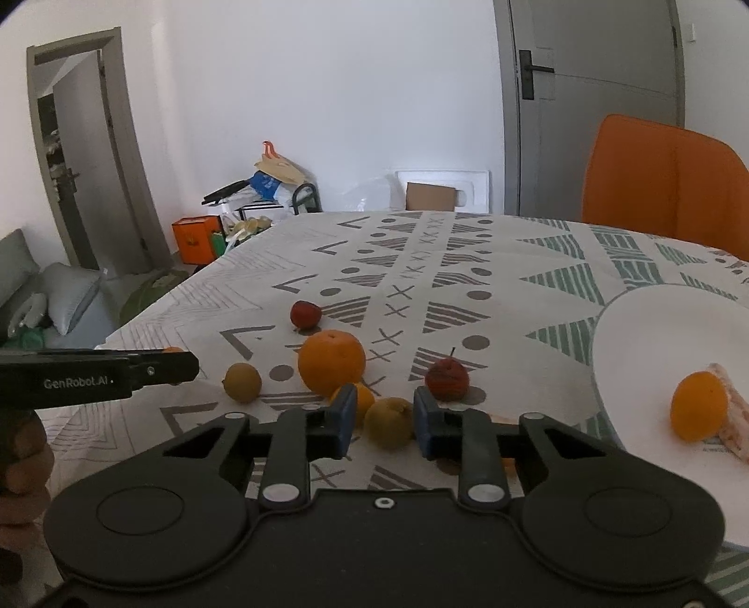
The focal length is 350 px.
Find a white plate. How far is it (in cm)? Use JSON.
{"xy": [656, 334], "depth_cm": 18.1}
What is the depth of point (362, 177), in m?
1.695
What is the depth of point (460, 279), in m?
0.286
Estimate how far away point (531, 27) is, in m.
1.008
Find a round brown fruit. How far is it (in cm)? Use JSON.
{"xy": [243, 383], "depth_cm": 20.0}
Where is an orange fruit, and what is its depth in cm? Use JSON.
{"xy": [331, 362], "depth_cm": 19.2}
